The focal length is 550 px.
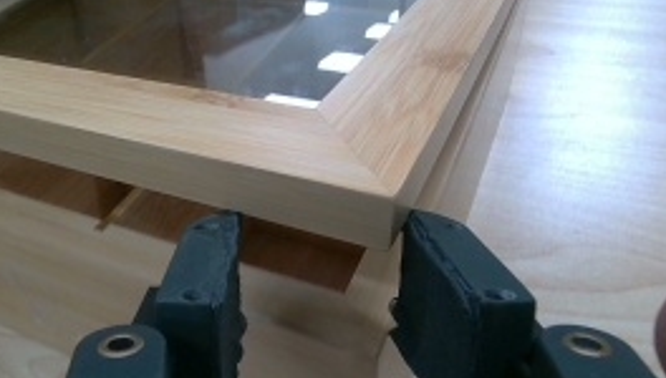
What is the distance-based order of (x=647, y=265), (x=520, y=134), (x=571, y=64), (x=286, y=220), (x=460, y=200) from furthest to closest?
(x=571, y=64)
(x=520, y=134)
(x=647, y=265)
(x=460, y=200)
(x=286, y=220)

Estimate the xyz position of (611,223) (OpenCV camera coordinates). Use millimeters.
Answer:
(114, 15, 238)

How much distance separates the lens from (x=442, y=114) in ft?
0.350

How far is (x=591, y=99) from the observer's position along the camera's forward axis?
1.001 ft

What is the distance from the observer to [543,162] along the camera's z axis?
0.882 feet

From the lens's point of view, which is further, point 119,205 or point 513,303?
point 119,205

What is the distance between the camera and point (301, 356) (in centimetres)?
11.3

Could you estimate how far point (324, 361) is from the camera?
110mm

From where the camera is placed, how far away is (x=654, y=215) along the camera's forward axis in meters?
0.241

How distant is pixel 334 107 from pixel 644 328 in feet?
0.508

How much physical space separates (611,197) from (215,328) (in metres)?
0.226

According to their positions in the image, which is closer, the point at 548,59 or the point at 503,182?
the point at 503,182

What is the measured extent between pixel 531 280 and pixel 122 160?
168 millimetres

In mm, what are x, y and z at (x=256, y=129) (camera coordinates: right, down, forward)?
(-14, -11, 99)

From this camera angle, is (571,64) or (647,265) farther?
(571,64)

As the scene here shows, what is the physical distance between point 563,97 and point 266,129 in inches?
9.93

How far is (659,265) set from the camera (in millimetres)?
220

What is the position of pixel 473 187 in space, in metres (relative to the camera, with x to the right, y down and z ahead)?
(0.057, 0.000, 0.235)

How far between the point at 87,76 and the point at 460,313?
105 millimetres

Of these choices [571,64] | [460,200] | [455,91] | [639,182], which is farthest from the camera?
[571,64]

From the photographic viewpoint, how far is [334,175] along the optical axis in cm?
8.8

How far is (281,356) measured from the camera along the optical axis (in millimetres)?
118

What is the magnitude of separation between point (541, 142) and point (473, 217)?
0.066 m
